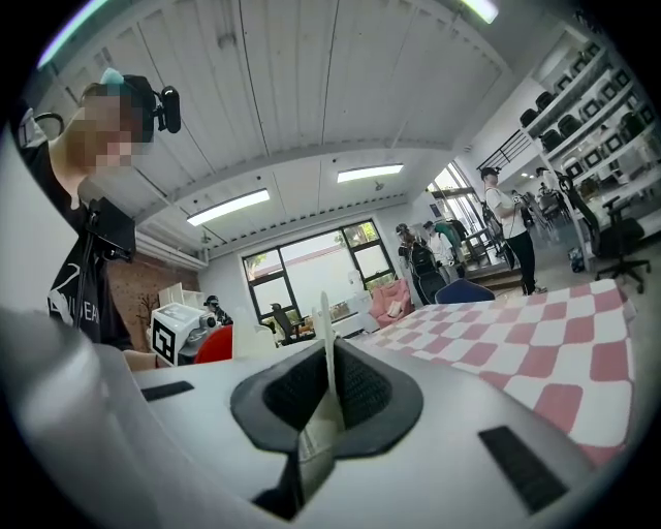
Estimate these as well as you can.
Q1. Checking: how far is point (217, 139) from point (345, 316), in m? Leave out the unit.
A1. 3.91

Q2. camera to point (220, 301) distance pls
In m, please. Leave out the unit.
A2. 3.13

Q3. What's the straight distance from point (334, 313) over to point (220, 301), in m? Leave out the unit.
A3. 2.71

Q4. How much distance separates the camera from point (320, 239), in m? Leave out the unit.
A4. 3.96

